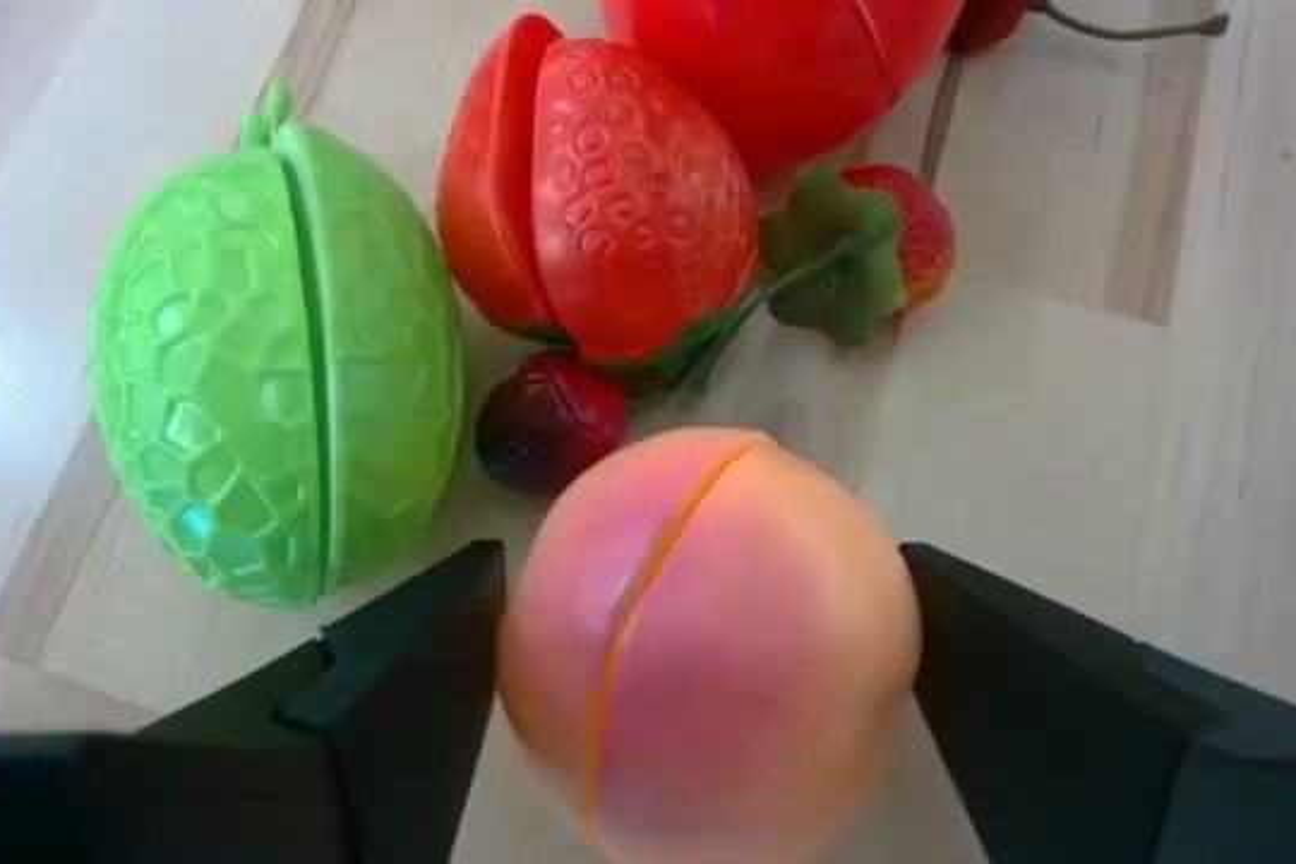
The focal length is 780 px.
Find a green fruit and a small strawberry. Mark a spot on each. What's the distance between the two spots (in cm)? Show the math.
Green fruit: at (279, 382), depth ≈ 9.3 cm
Small strawberry: at (891, 236), depth ≈ 11.8 cm
Offset across the image ≈ 8.5 cm
Depth offset = 11.8 − 9.3 = 2.5 cm
Distance = √(offset across the image² + depth offset²) = √(8.5² + 2.5²) = 8.9 cm
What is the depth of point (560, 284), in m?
0.103
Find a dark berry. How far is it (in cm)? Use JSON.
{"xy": [548, 421], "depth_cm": 11.1}
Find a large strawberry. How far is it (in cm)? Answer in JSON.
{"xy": [613, 205], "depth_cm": 10.3}
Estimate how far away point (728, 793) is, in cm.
8.6
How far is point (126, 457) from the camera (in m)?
0.099
